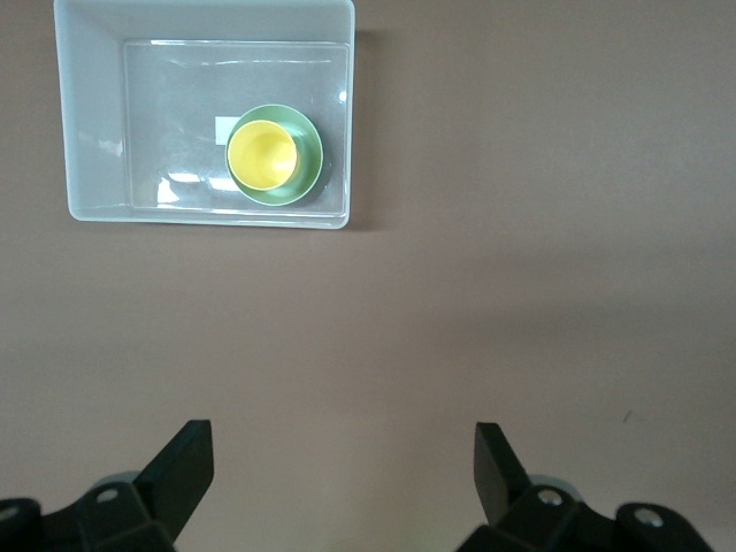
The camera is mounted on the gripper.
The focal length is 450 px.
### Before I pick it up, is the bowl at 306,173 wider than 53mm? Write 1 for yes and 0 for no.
1

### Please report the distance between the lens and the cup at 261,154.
Approximately 508mm.

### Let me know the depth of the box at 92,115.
Estimated at 535mm.

